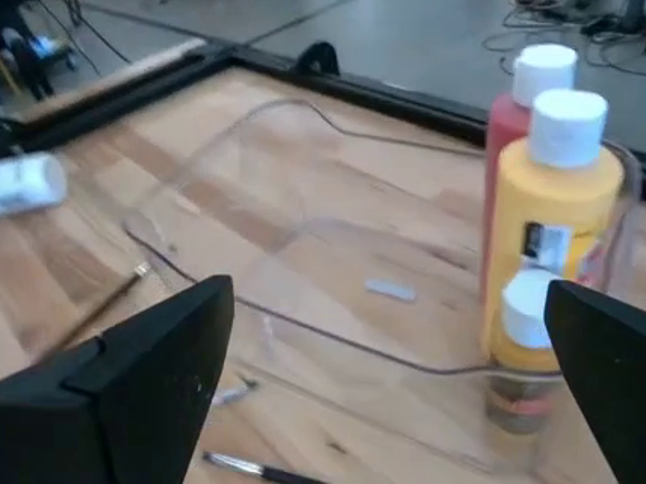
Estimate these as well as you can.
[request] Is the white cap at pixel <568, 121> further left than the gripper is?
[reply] nope
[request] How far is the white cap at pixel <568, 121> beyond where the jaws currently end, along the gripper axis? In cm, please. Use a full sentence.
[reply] Measured along the approach axis, the fingertips are short of the white cap at pixel <568, 121> by 8.9 centimeters.
